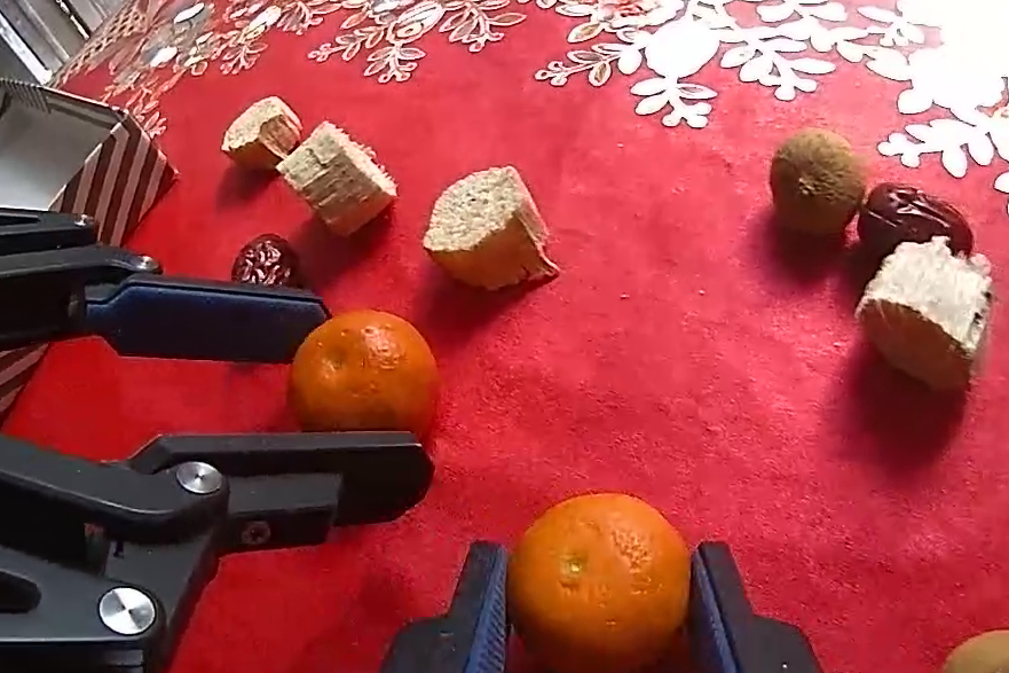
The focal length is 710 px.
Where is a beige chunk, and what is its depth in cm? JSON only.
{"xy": [487, 236], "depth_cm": 15.8}
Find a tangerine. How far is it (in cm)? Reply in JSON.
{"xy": [601, 566], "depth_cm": 10.8}
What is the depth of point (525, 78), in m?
0.210
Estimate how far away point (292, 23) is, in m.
0.263
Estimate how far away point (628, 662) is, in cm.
10.8
